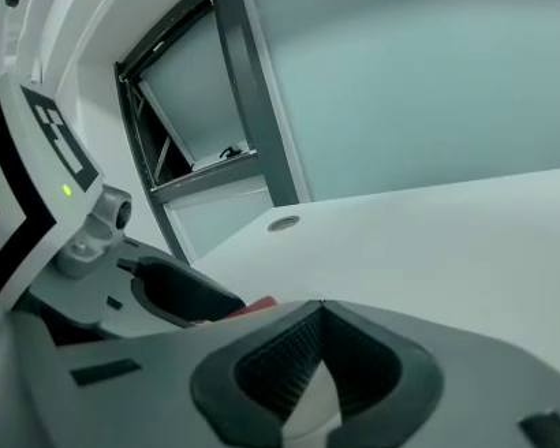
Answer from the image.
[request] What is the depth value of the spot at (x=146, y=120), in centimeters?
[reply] It's about 114.7cm away.
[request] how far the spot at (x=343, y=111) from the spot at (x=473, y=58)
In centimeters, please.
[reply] Somewhere around 50.2cm.
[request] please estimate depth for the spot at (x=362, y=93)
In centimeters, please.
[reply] Around 58.8cm.
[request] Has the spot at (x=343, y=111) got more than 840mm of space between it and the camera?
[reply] no
